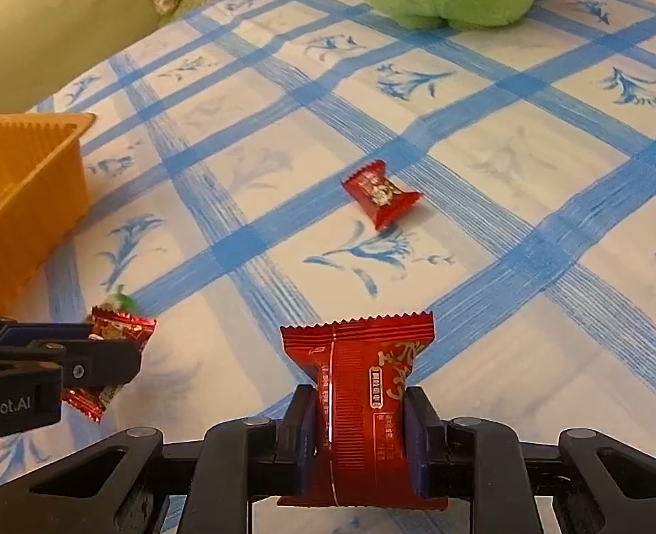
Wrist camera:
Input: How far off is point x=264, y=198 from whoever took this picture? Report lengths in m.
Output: Around 0.313 m.
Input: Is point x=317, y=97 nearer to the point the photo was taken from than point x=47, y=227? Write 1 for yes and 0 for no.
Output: 0
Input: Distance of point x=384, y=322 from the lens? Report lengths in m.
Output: Maybe 0.151 m.
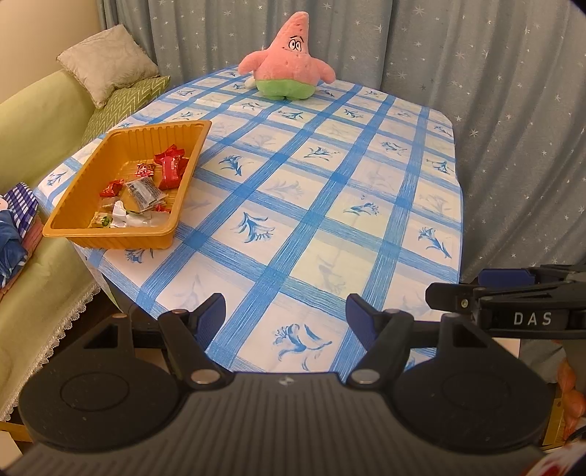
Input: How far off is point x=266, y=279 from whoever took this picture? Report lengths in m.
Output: Around 0.315 m.
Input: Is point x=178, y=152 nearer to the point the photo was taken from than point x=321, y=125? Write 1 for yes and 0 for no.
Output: 1
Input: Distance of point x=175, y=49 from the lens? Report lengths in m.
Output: Maybe 1.064 m.
